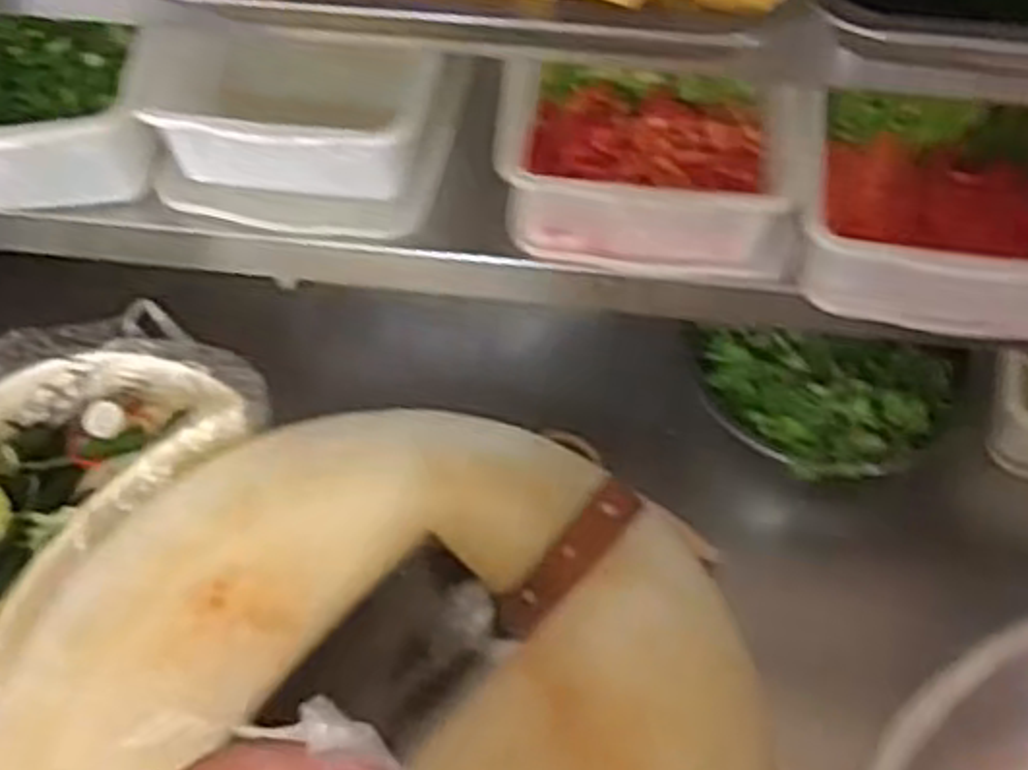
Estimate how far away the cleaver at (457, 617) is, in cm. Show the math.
Edges: (251, 729), (639, 499)
True size ≈ 28.7 cm
Apparent size = √((639 - 251)² + (729 - 499)²) = 451 px
Focal length ≈ 1160 px
Depth = focal length · true size / apparent size = 1160 · 28.7 / 451 = 73.8 cm
